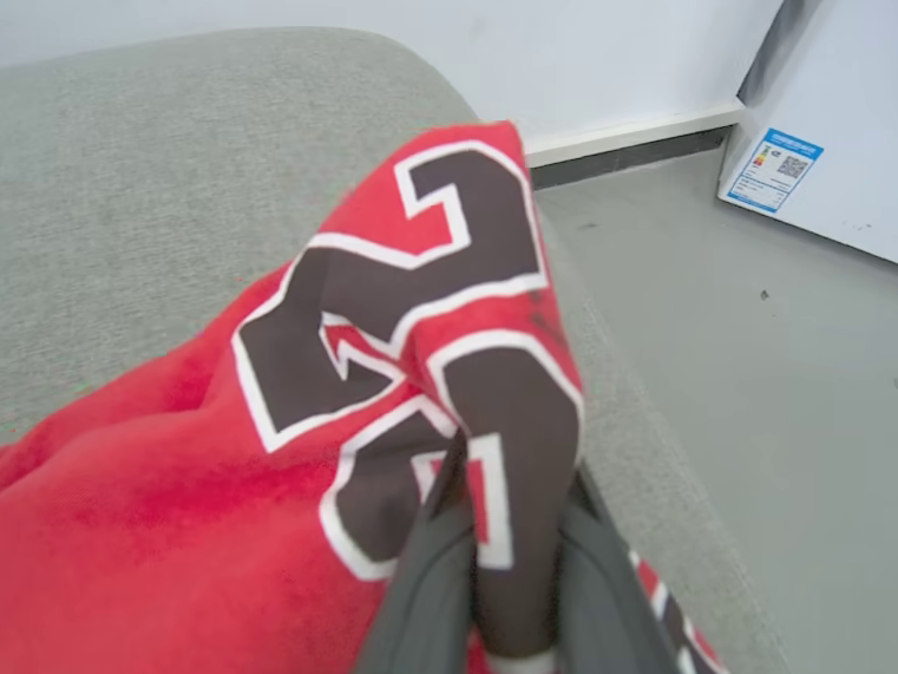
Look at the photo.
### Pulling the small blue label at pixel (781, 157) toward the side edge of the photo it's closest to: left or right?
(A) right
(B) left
(A)

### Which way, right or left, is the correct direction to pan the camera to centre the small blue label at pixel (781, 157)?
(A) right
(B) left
(A)

